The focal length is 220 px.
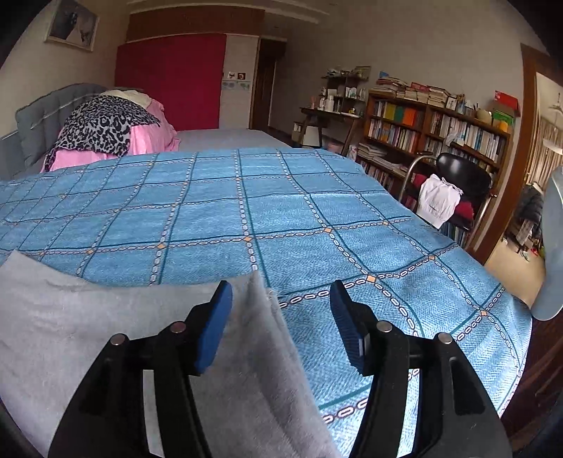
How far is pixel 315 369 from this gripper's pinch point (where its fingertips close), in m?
0.078

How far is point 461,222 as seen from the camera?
0.852 metres

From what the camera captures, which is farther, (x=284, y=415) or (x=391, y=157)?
(x=391, y=157)

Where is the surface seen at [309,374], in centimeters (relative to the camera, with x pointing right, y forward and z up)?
(2.4, 14.0, -11.1)

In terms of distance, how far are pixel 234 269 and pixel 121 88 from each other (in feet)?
7.646

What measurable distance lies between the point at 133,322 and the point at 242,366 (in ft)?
0.355

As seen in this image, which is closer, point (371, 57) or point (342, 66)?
point (371, 57)

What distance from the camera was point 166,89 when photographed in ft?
8.093

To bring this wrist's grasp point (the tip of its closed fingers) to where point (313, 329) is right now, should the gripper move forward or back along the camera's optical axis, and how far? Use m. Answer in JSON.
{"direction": "forward", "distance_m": 0.050}

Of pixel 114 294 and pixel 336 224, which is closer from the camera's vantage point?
pixel 114 294

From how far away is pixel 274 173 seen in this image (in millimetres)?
547

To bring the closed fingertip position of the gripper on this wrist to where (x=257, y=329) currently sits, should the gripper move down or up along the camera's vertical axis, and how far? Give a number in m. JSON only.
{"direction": "down", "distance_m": 0.035}

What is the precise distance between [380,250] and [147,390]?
327 mm

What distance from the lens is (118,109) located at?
826 millimetres

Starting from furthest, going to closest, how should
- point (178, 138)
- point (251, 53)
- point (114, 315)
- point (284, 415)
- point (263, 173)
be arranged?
point (251, 53)
point (178, 138)
point (263, 173)
point (114, 315)
point (284, 415)

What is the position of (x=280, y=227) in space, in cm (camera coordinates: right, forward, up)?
(0.2, 34.1, 0.5)

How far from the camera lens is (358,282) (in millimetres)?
237

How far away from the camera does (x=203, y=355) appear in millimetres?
67

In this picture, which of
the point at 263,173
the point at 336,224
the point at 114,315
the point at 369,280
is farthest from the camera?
the point at 263,173

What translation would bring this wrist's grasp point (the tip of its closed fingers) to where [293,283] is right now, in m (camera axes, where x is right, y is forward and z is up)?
(0.015, 0.110, -0.023)

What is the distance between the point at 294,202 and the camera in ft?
1.348

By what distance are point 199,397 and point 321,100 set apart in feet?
10.725

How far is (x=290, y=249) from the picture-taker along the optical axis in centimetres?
29.6

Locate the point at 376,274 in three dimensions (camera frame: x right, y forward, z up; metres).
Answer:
(0.123, 0.250, -0.055)

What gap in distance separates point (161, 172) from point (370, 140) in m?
2.350

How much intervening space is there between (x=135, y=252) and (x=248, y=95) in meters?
3.919

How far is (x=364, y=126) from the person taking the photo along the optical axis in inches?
84.94
